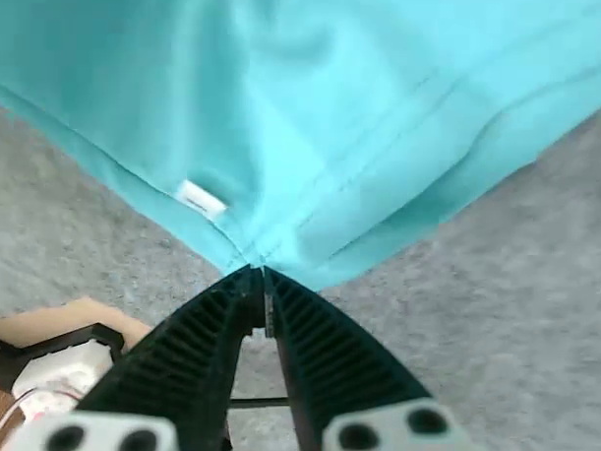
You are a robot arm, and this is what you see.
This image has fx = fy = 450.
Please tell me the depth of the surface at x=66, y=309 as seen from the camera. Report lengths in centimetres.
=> The surface at x=66, y=309 sits about 20.7 cm away.
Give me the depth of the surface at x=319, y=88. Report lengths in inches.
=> I'd estimate 5.1 in.
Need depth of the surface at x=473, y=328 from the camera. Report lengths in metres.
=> Its depth is about 0.180 m.
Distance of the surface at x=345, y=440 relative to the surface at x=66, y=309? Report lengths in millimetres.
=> Estimated: 175 mm.
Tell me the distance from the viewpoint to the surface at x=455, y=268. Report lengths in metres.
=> I'd say 0.165 m.
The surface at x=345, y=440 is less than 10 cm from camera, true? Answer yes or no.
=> yes
